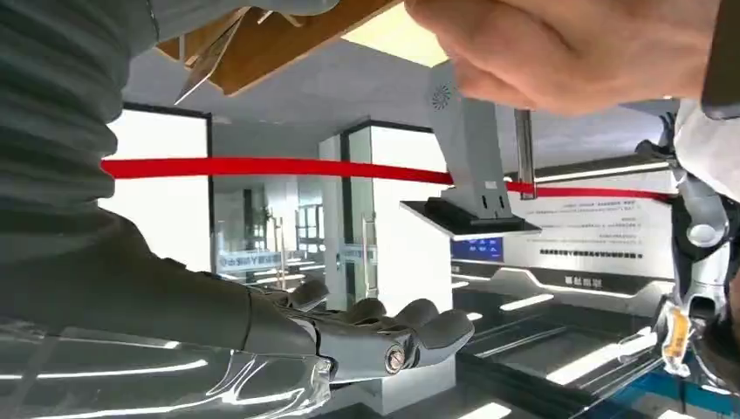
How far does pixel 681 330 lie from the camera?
1.621 m

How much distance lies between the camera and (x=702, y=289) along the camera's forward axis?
139.5cm

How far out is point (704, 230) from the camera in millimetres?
1371

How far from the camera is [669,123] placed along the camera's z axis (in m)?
1.530

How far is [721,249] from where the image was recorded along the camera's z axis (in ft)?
4.478
